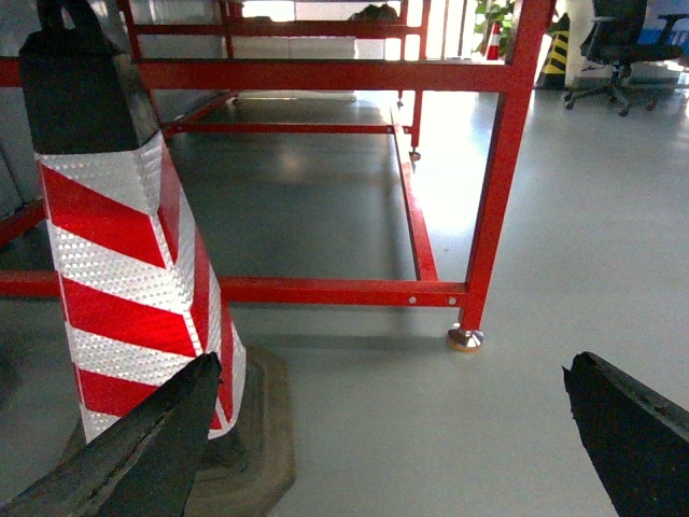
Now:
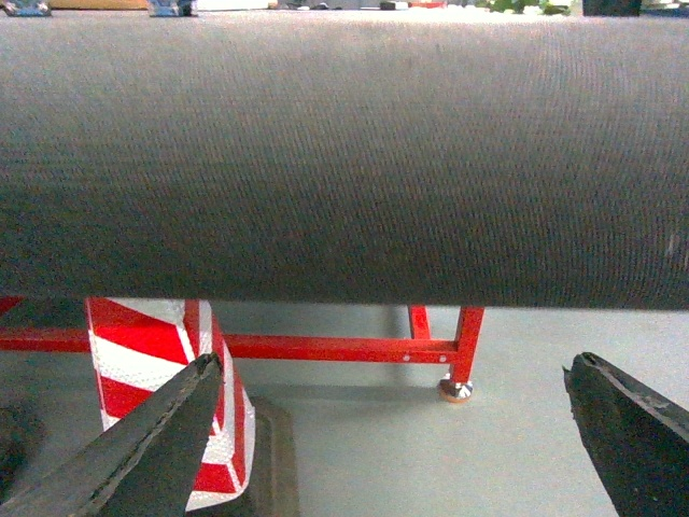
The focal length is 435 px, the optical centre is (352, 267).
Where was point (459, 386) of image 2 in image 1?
[469, 334]
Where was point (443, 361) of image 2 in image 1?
[452, 303]
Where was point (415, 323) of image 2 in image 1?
[420, 264]
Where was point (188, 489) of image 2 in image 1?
on the gripper
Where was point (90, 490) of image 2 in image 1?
on the gripper
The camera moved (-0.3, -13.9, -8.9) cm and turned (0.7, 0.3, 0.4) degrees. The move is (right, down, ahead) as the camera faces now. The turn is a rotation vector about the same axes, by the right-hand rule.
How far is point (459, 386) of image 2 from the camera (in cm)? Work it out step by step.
Match in image 1: (469, 334)
Lens distortion: small
Without the rotation = (469, 334) rotated by (-0.7, -0.3, -0.4) degrees = (467, 339)
Parallax in y = 339 - 386 = -47 px
Pixels from centre = 339 - 267 = 72 px
Depth = (focal length · move down - pixels from centre · move ahead) / parallax = (435 · (-13.9) - 72 · (-8.9)) / (-47) = (-6046.5 - (-640.8)) / (-47) = -5405.7 / (-47) = 115.0 cm
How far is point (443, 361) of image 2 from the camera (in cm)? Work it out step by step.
Match in image 1: (452, 303)
Lens distortion: small
Without the rotation = (452, 303) rotated by (-0.7, -0.3, -0.4) degrees = (450, 308)
Parallax in y = 308 - 361 = -53 px
Pixels from centre = 308 - 267 = 41 px
Depth = (focal length · move down - pixels from centre · move ahead) / parallax = (435 · (-13.9) - 41 · (-8.9)) / (-53) = (-6046.5 - (-364.9)) / (-53) = -5681.6 / (-53) = 107.2 cm
